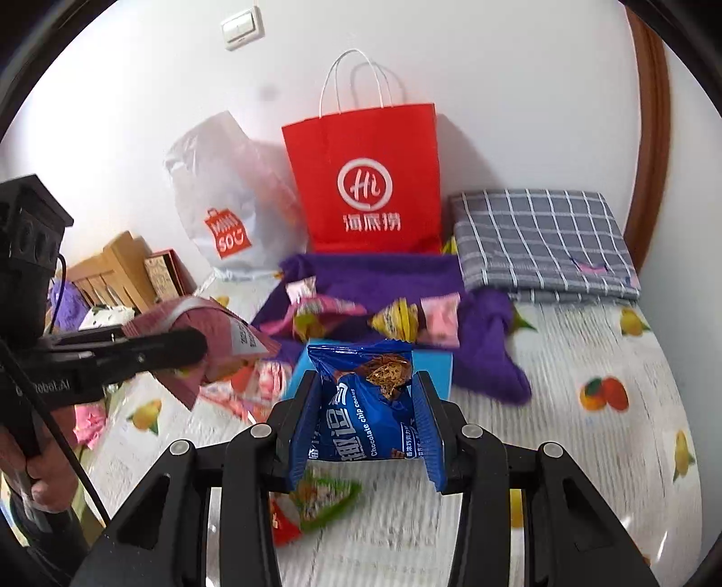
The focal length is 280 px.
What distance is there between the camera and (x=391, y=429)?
0.336 ft

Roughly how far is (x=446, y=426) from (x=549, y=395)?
10.61 inches

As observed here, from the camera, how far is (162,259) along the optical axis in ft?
2.343

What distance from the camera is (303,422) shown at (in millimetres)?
84

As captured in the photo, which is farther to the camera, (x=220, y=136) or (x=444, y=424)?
(x=220, y=136)

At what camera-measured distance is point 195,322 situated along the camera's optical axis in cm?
13.3

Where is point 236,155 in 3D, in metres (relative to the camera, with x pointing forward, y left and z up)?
(0.374, 0.216, 0.252)

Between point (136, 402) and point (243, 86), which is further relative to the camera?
point (243, 86)

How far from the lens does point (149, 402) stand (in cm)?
32.2

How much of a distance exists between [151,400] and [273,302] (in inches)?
10.52

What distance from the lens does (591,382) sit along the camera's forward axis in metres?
0.253

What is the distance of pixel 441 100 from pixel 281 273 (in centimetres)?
44.7

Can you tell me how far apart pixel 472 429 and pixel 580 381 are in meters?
0.300

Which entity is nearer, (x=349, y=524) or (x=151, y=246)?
(x=349, y=524)

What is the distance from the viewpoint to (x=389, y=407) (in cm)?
10.7

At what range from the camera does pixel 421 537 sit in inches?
7.03

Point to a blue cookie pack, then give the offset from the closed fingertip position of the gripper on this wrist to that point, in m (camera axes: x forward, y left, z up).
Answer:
(370, 407), offset (-0.023, 0.000, -0.003)

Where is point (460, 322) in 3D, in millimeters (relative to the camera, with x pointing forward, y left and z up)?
(361, -126, -20)
